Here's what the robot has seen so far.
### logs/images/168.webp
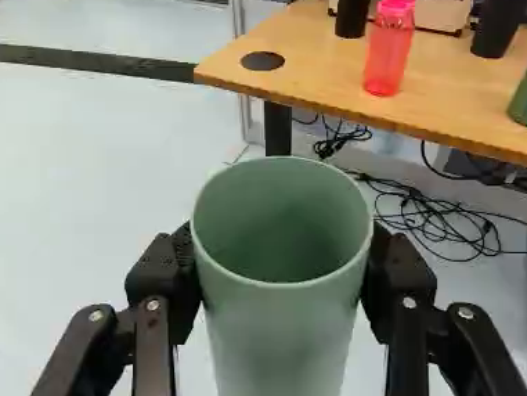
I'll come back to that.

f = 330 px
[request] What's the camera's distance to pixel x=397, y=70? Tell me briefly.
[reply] Maybe 51.6 centimeters.
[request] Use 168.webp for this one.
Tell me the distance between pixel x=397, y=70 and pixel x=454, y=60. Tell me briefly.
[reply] Somewhere around 23.1 centimeters.
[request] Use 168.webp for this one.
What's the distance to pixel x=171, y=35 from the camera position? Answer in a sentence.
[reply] That's 251.3 centimeters.
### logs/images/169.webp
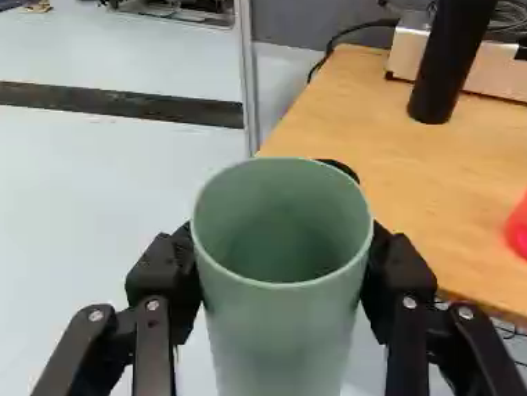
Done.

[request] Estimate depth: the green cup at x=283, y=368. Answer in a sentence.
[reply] It's about 13.9 centimeters away.
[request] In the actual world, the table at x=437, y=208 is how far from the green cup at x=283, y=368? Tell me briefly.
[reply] Looks like 34.2 centimeters.
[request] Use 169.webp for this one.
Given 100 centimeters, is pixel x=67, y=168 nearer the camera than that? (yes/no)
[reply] No.
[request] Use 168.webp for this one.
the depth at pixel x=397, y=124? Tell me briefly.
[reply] Looks like 50.3 centimeters.
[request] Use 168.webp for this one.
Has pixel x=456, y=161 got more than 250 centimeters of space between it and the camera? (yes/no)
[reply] No.
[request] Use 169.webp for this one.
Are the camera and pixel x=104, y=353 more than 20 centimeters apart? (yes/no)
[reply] No.
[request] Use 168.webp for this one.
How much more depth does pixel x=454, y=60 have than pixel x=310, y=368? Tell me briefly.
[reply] Something like 49.7 centimeters.
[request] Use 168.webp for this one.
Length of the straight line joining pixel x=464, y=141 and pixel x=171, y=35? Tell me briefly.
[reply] Best guess: 258.7 centimeters.
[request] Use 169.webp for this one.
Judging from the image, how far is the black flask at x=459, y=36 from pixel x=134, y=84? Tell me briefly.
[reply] approx 205.0 centimeters
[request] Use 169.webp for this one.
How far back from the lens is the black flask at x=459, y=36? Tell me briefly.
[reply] Estimated at 42.4 centimeters.
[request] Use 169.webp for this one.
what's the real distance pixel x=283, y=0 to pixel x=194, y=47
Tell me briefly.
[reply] About 186.7 centimeters.
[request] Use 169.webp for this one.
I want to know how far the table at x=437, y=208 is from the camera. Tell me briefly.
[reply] Approximately 40.4 centimeters.
